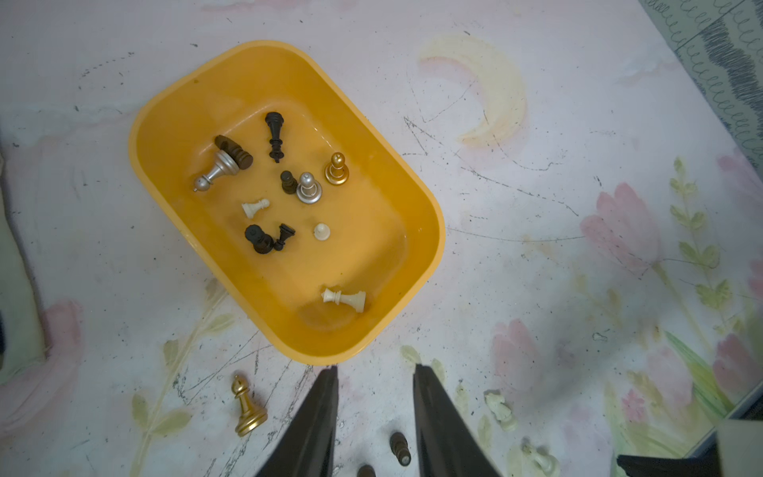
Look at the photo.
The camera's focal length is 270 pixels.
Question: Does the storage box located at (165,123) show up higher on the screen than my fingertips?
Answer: Yes.

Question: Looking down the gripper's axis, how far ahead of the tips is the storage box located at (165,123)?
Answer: 6.8 inches.

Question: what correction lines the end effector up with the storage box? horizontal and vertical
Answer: 6.8 inches left / 2.5 inches up.

